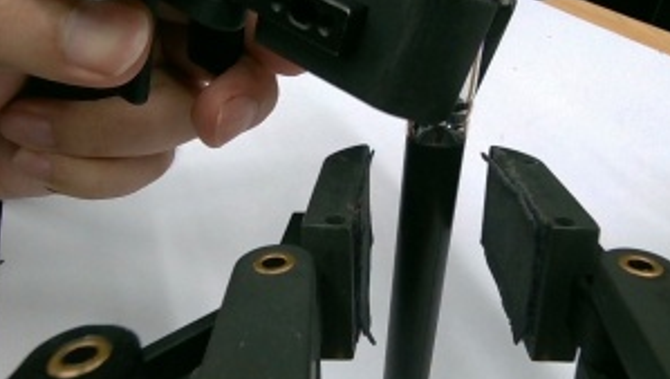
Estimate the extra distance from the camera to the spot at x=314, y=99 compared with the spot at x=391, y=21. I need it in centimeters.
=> I'd say 28.6 cm.
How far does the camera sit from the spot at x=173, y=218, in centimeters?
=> About 27.2 cm from the camera.
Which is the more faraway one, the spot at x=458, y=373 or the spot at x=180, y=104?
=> Looks like the spot at x=458, y=373.
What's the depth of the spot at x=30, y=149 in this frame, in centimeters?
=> I'd say 14.6 cm.
